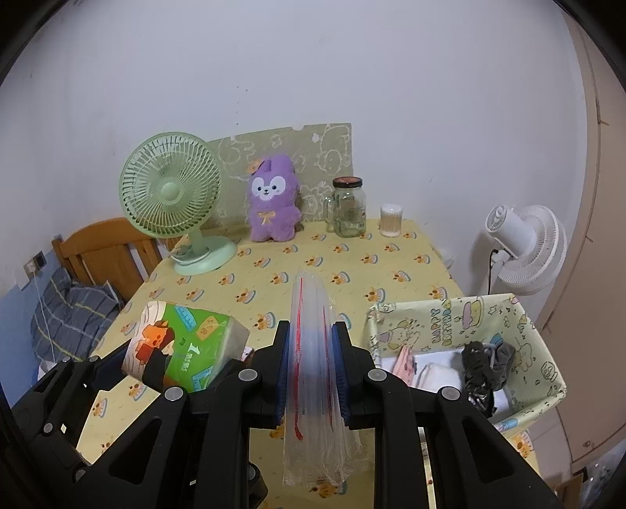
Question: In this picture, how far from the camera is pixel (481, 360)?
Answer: 19.1 cm

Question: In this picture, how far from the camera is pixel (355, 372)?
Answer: 8.0 cm

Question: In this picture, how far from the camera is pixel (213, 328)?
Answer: 11.5 cm

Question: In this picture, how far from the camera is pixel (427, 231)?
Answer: 69.5 cm

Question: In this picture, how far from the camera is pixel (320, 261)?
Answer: 51.3 cm

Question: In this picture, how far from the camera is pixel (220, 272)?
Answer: 51.8 cm

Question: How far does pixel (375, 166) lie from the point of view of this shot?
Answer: 60.3 cm

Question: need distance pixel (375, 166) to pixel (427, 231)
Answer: 26.6 cm

